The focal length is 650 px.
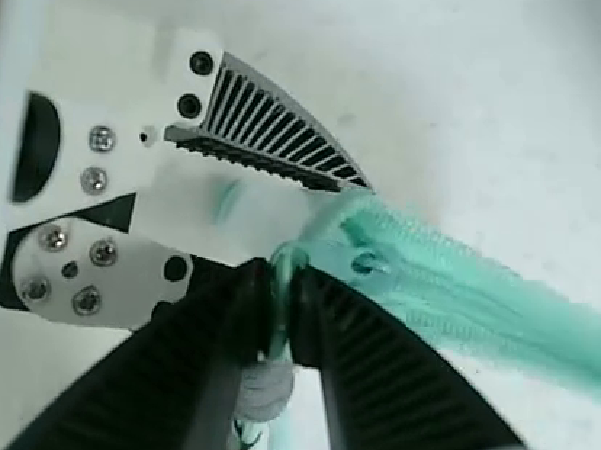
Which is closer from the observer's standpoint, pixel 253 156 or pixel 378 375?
pixel 378 375

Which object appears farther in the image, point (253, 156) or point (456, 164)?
point (456, 164)

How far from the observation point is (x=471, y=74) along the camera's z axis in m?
0.387

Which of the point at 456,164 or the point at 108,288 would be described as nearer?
the point at 108,288

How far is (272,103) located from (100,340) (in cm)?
19.6

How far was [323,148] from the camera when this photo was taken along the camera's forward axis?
18.7cm

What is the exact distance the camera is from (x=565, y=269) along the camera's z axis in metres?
0.388

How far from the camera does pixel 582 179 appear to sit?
1.309 ft

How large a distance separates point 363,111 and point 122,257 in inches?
9.19

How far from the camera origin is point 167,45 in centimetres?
15.0

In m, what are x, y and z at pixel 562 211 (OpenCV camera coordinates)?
(0.157, -0.008, 0.393)

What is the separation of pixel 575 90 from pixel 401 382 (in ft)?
1.183

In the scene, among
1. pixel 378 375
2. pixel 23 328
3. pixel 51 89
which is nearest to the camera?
pixel 378 375

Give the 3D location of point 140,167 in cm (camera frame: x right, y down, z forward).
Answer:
(-3.8, -1.4, 15.4)

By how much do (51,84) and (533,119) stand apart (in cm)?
32.4

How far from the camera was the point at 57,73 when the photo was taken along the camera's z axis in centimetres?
14.0

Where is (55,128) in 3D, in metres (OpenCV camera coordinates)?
(-0.052, -0.020, 0.138)

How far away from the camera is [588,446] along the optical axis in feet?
1.240

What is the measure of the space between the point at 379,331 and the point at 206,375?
0.030 meters

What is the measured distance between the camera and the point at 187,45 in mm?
152

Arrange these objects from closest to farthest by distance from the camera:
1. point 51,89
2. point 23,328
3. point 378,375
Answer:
point 378,375 → point 51,89 → point 23,328

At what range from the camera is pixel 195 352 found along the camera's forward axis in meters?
0.107
